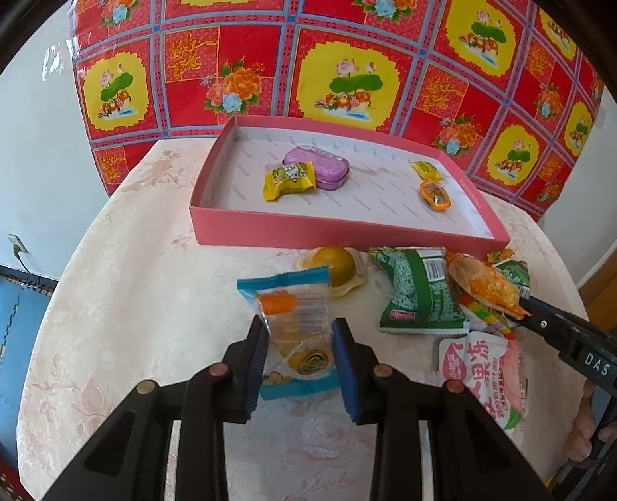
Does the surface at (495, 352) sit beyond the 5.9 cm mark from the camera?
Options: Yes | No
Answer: Yes
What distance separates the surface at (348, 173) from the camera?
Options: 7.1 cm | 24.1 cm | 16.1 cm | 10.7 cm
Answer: 24.1 cm
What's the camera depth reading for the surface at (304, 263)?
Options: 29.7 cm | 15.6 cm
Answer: 15.6 cm
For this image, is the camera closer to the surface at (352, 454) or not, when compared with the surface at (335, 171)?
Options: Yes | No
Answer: Yes
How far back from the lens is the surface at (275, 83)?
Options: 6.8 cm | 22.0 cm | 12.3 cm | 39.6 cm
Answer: 22.0 cm
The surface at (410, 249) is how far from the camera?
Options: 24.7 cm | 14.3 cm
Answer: 14.3 cm
